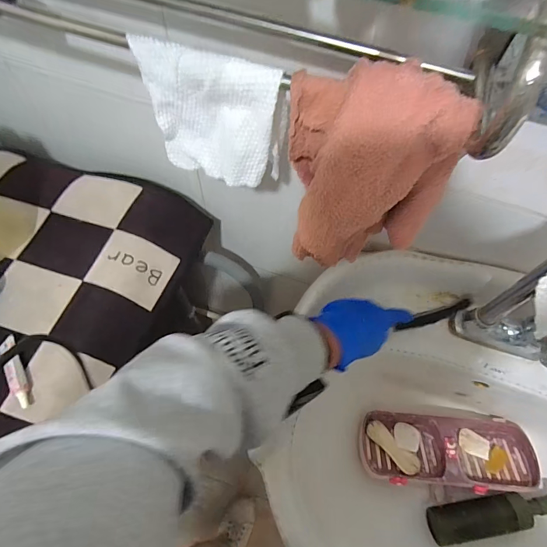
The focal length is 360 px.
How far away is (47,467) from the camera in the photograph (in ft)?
0.546

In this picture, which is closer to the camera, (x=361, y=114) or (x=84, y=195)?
(x=361, y=114)

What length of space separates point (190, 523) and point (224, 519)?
9.1cm

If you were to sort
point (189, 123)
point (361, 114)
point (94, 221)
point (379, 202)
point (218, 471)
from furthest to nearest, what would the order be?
point (218, 471)
point (94, 221)
point (189, 123)
point (379, 202)
point (361, 114)

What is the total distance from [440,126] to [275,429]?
0.388 m

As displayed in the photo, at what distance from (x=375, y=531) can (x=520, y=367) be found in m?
0.294

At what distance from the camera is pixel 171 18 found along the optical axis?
0.339 meters

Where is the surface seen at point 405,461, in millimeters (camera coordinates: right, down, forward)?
(192, 273, 516)

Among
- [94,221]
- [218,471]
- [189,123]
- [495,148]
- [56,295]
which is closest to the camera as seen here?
[495,148]

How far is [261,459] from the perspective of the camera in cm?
44.4

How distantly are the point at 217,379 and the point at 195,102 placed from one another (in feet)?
0.716

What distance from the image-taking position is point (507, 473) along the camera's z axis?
520 millimetres

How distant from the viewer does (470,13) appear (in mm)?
248

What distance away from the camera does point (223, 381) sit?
25.5 centimetres

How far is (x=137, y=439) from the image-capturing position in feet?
0.621

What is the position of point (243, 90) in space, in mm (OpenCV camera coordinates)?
(-22, -135, 265)

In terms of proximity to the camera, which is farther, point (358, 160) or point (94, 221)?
point (94, 221)

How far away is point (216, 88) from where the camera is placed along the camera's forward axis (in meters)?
0.271

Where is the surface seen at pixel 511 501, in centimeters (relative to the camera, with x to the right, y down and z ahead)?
(32.6, 31.2, 48.5)

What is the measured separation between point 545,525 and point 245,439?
1.660ft

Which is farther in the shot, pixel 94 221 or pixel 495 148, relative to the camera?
pixel 94 221

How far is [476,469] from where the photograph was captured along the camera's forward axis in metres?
0.522

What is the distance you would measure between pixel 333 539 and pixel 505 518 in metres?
0.240
